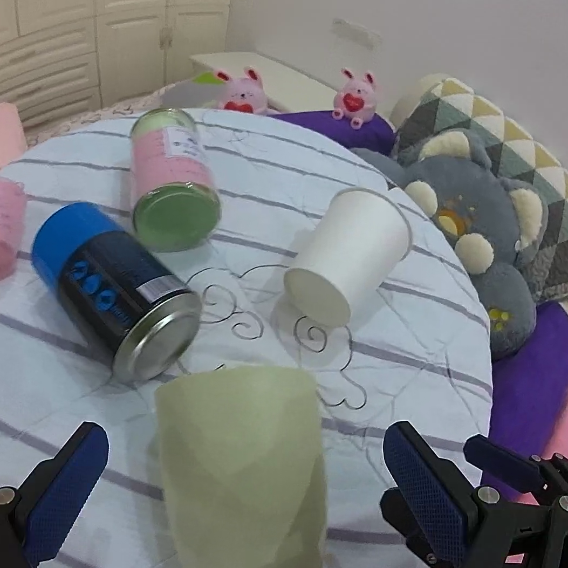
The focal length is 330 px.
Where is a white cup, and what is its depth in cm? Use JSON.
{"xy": [363, 235], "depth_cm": 20.0}
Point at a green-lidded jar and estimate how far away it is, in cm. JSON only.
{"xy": [177, 204], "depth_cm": 21.1}
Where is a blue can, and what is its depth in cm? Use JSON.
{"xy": [126, 301], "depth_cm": 15.4}
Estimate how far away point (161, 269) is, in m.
0.172
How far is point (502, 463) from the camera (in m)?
0.134
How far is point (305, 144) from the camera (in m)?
0.353
